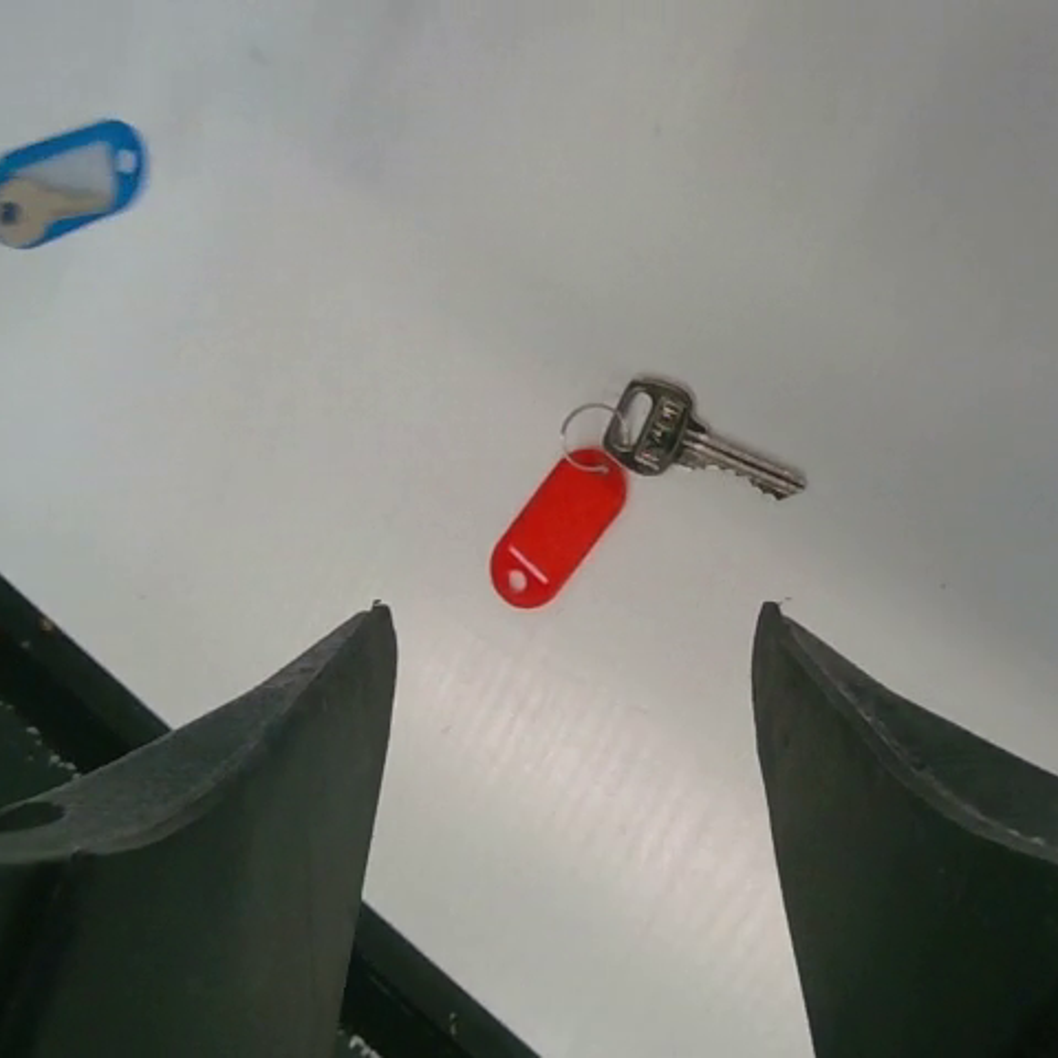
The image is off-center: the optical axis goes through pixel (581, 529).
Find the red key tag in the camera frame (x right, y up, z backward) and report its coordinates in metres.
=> (-0.001, 0.006, -0.253)
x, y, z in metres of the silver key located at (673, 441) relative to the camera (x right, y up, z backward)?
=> (0.024, 0.022, -0.245)
